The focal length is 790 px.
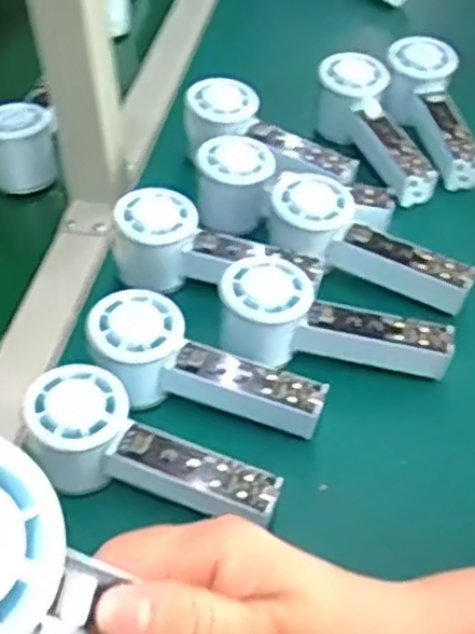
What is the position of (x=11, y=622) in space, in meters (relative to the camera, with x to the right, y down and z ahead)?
(-0.058, 0.079, 0.200)

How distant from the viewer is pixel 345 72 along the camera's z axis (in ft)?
2.279

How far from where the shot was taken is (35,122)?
654 millimetres

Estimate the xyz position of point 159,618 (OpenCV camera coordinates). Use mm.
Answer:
(-23, 88, 227)

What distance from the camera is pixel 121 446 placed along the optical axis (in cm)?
44.7

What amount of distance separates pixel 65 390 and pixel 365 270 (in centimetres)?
24.0

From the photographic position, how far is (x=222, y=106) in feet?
2.155

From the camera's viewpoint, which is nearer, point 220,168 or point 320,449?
point 320,449

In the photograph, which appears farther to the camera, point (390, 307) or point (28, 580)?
point (390, 307)

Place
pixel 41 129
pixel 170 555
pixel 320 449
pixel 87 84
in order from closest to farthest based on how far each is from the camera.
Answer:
pixel 170 555 < pixel 320 449 < pixel 87 84 < pixel 41 129

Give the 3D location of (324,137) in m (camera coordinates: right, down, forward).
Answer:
(0.081, -0.167, 0.744)

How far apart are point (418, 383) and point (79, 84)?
0.320 metres

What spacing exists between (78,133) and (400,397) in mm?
309

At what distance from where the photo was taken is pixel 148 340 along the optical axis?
48.1cm

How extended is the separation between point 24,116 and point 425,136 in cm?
34.1

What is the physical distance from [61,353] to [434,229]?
13.07 inches

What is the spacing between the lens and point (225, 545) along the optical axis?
0.838 feet

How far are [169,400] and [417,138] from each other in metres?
0.348

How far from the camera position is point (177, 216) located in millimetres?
561

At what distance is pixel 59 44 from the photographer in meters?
0.552

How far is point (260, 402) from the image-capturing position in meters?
0.484

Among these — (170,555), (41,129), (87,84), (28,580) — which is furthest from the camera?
(41,129)

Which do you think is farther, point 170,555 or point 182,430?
point 182,430
